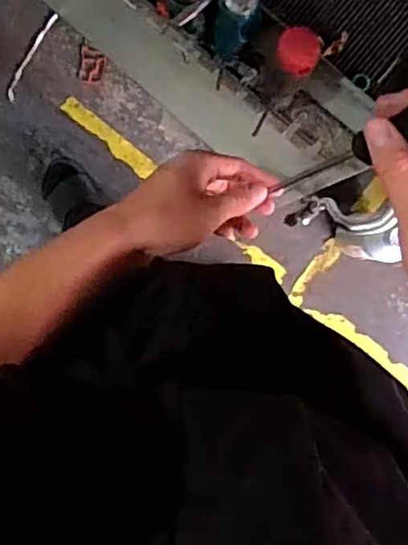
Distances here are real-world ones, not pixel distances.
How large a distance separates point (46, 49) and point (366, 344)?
3.257 ft

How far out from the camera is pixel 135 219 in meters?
0.411

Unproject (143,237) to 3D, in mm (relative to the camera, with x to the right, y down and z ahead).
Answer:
(-42, -24, 413)

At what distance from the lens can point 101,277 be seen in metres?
0.402

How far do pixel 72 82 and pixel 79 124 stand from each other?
0.329 feet

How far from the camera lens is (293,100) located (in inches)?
18.63

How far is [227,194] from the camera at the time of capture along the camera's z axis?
44.9cm

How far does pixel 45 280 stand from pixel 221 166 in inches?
6.45

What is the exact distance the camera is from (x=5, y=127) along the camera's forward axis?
54.81 inches

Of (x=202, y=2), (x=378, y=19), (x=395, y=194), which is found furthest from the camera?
(x=378, y=19)

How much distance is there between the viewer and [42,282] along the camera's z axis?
1.256 ft

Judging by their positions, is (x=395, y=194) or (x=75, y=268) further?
(x=75, y=268)

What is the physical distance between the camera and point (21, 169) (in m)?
1.403

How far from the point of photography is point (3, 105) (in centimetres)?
138.4

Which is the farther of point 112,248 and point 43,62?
point 43,62

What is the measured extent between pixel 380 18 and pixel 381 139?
12.4 centimetres

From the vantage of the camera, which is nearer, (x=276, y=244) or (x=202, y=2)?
(x=202, y=2)

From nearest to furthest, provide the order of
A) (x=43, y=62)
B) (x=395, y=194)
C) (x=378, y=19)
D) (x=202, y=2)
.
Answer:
(x=395, y=194), (x=202, y=2), (x=378, y=19), (x=43, y=62)

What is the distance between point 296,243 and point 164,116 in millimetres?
423

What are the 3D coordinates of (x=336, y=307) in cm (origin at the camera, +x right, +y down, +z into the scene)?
(29.9, 7.7, 140.2)

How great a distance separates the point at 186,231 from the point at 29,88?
1114 mm

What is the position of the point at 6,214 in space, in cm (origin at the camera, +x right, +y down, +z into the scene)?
(-46.8, -13.8, 139.7)

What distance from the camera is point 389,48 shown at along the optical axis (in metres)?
0.412
